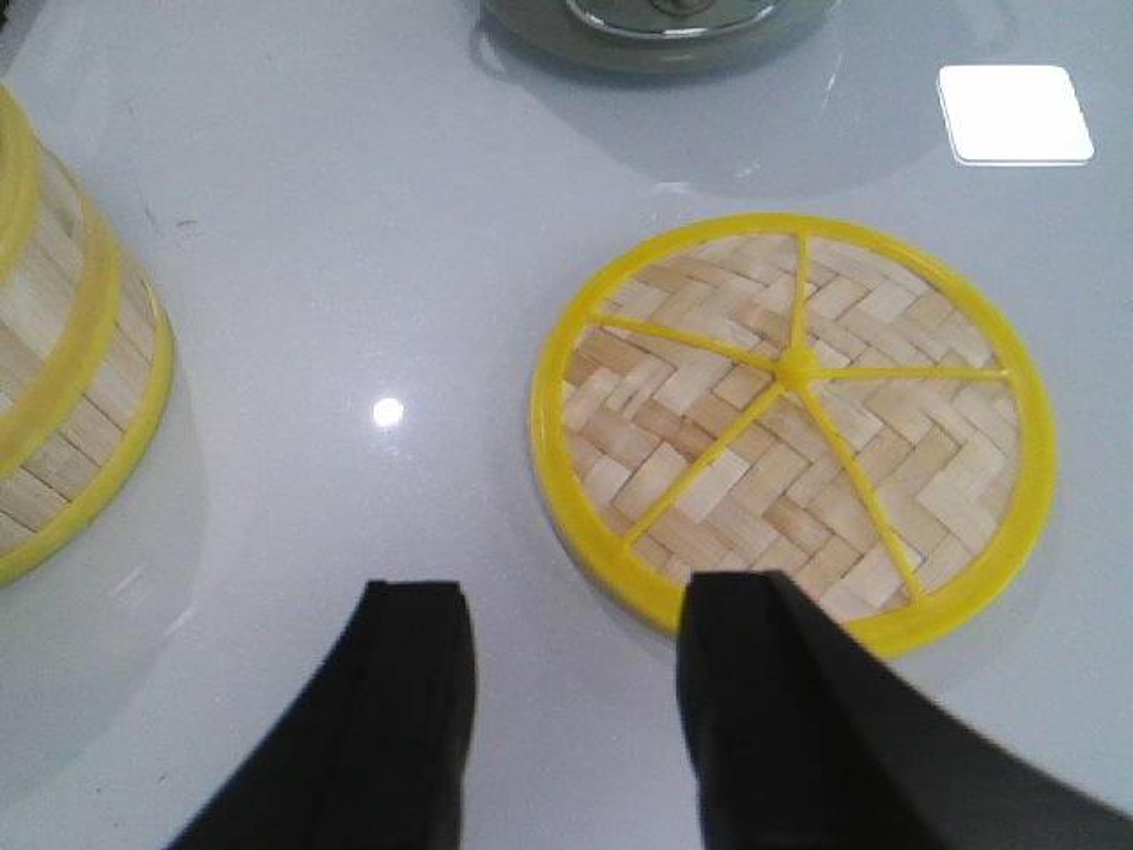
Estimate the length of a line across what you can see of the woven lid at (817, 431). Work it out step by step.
Real span ≈ 21.7 cm
Edge pixels: (532, 400), (1052, 457)
Span in the image = √((1052 - 532)² + (457 - 400)²) = 523 px
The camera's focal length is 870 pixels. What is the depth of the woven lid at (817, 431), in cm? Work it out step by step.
Distance from the camera = focal length × real span / span in the image = 870 × 21.7 / 523 = 36.1 cm
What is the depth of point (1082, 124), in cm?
48.4
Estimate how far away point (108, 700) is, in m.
0.345
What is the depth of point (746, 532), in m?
0.341
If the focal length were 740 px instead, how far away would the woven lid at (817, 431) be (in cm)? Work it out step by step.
Distance from the camera = focal length × real span / span in the image = 740 × 21.7 / 523 = 30.7 cm
